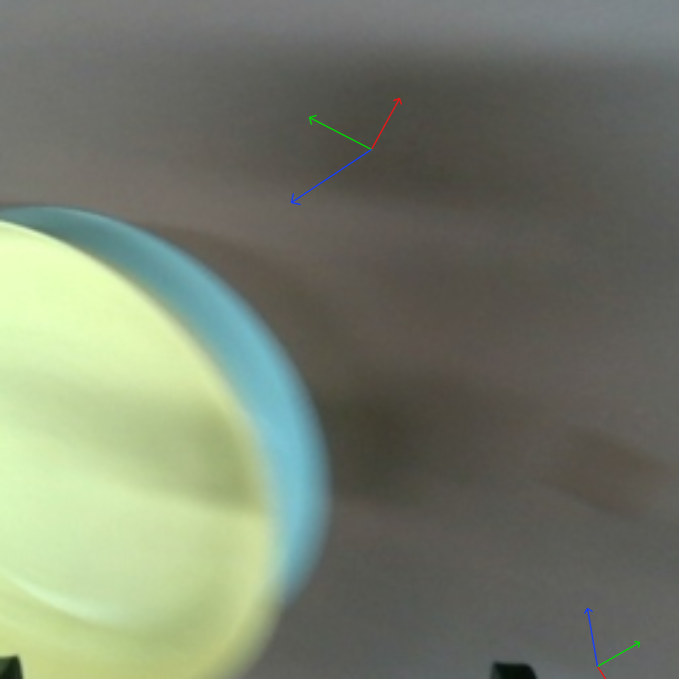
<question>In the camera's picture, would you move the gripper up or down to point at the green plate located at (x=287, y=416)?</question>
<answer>up</answer>
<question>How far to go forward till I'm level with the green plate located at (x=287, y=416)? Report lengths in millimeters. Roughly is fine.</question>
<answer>~93 mm</answer>
